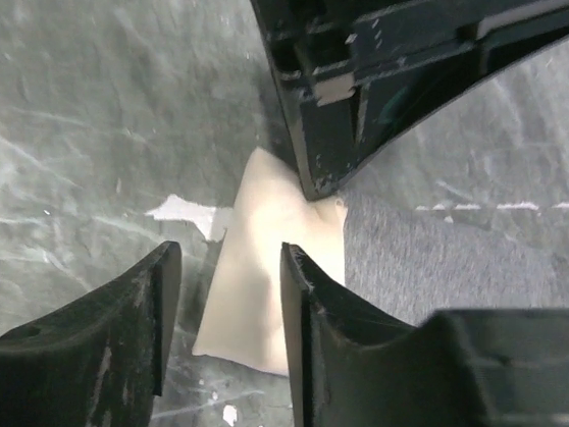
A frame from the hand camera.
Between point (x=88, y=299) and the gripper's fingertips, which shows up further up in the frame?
the gripper's fingertips

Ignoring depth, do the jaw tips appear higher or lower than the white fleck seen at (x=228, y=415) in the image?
higher

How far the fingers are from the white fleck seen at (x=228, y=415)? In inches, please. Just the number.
3.0

